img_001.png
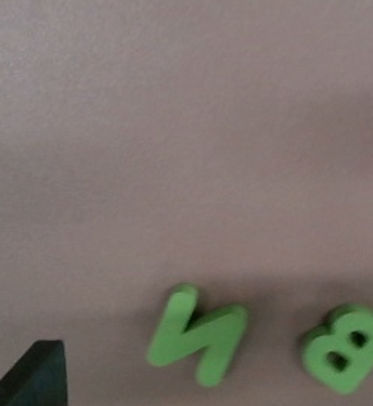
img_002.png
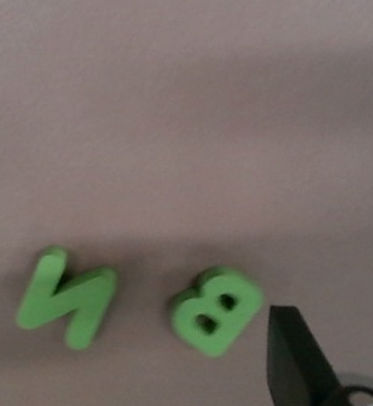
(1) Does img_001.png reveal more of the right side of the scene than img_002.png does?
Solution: no
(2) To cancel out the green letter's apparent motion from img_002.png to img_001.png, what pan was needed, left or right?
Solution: right
